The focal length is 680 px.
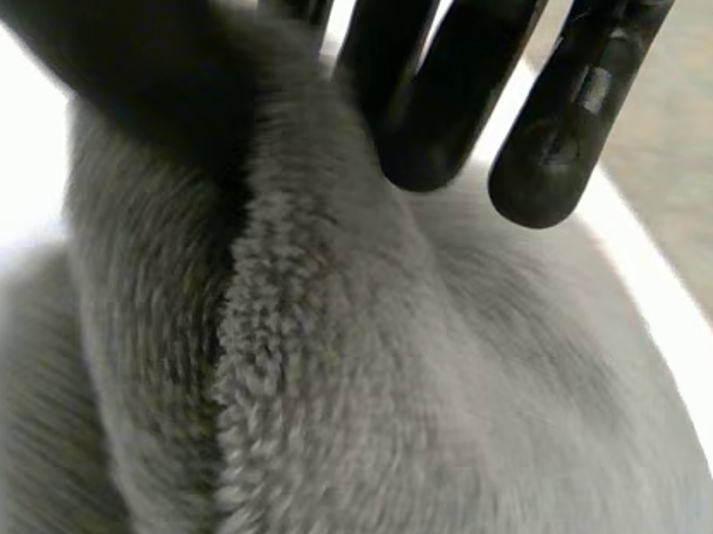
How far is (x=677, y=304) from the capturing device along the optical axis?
625 millimetres

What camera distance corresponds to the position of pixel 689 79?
0.690 metres

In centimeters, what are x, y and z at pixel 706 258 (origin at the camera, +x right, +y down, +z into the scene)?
(33.4, -0.9, 65.6)

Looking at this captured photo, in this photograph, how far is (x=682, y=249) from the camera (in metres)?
0.674

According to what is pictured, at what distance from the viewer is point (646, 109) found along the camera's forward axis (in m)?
0.718

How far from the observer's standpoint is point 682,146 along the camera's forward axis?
0.687 m

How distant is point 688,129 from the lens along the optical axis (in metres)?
0.685

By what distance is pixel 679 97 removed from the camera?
27.35 inches

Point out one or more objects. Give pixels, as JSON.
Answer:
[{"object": "grey fluffy towel", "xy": [389, 462]}]

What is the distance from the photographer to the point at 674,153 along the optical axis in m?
0.692

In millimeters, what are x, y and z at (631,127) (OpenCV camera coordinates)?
(295, -150, 728)
